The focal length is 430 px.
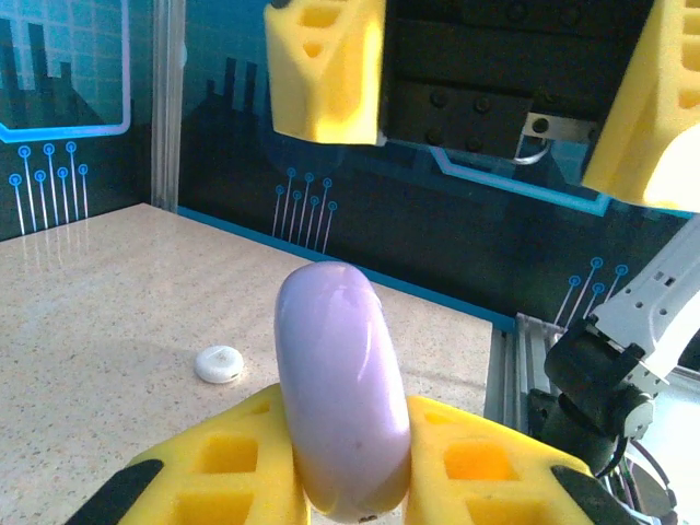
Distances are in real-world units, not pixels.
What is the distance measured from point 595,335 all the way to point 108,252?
653 millimetres

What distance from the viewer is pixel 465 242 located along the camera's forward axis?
71.9cm

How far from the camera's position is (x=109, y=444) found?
0.355 m

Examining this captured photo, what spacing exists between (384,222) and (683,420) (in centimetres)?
51.2

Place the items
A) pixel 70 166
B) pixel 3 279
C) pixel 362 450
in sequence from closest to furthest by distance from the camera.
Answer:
pixel 362 450
pixel 3 279
pixel 70 166

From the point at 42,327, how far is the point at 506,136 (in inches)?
20.51

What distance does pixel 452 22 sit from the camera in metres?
0.148

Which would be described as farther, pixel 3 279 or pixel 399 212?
pixel 399 212

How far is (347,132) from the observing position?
12.0cm

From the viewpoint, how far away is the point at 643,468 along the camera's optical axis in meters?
0.449

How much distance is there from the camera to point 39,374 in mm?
408

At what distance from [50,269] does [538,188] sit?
71.3 centimetres

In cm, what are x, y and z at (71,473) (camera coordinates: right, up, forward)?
(-21.6, -16.4, 32.7)

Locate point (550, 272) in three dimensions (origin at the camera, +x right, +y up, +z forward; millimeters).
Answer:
(325, -18, 686)

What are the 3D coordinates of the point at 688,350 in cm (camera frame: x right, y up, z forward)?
(53.0, -13.9, 65.9)

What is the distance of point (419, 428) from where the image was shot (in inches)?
2.87

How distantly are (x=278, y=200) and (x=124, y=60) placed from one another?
34.9cm

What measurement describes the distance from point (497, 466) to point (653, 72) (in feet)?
0.281

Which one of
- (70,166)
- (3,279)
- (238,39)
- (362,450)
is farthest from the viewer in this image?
(238,39)

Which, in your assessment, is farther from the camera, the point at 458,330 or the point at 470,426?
the point at 458,330

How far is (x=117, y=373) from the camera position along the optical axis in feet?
1.406

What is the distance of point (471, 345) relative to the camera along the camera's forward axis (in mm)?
611
